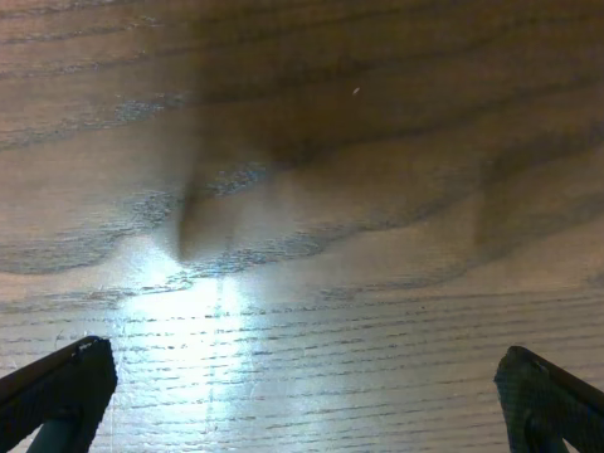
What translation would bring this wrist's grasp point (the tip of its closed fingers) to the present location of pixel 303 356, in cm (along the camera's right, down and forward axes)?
(0.1, 0.8, 3.9)

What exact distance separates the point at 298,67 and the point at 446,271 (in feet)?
0.24

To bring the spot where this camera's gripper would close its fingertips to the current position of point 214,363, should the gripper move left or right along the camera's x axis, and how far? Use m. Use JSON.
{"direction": "left", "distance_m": 0.029}

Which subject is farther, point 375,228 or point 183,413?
point 183,413

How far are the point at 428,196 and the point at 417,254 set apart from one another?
0.059ft

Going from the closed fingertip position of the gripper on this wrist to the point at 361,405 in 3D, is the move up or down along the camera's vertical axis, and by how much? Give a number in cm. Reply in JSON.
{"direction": "down", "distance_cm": 2.6}

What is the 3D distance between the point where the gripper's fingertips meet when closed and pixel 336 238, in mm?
42

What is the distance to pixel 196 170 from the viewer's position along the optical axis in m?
0.12

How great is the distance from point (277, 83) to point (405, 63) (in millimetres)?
35

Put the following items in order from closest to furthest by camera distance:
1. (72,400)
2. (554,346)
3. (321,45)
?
(72,400)
(321,45)
(554,346)

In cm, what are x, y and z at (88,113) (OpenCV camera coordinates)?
(-6.0, -3.2, 11.4)

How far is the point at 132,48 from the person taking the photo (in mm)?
109

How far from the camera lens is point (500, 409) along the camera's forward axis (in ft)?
0.45

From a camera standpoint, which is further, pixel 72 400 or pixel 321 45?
pixel 321 45

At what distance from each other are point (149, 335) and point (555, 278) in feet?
0.42

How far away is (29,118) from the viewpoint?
0.375ft

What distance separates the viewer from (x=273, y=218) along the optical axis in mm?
121

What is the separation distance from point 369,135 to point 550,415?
0.252ft

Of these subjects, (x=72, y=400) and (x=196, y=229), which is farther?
(x=196, y=229)

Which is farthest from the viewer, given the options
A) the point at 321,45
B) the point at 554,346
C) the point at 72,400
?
the point at 554,346

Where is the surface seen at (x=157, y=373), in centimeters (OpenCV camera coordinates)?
(-4.8, 4.9, 13.7)

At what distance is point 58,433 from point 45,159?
7.6 centimetres

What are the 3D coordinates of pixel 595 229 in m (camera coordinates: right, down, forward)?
(0.086, 0.001, 0.119)

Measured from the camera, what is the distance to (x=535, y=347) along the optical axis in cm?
13.0

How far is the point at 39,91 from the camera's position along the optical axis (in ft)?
0.37

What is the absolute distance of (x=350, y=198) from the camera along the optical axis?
0.12 metres

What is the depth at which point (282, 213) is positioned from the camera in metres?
0.12
